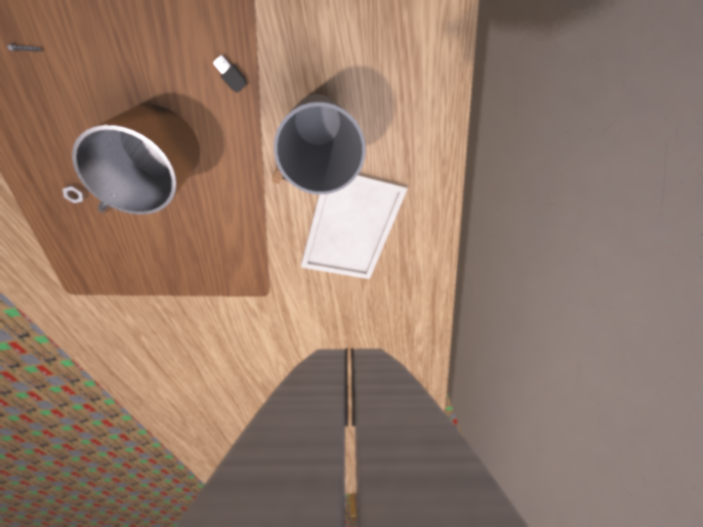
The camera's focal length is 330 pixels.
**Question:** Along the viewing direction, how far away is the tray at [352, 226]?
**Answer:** Depth: 47.2 cm.

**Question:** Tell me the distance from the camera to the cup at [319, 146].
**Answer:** 39.3 cm or so.

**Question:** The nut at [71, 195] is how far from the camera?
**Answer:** 40.0 cm.

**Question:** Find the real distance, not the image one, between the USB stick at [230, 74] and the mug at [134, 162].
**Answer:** My estimate is 15.9 cm.

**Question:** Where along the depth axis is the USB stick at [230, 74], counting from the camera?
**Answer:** It's about 33.8 cm away.

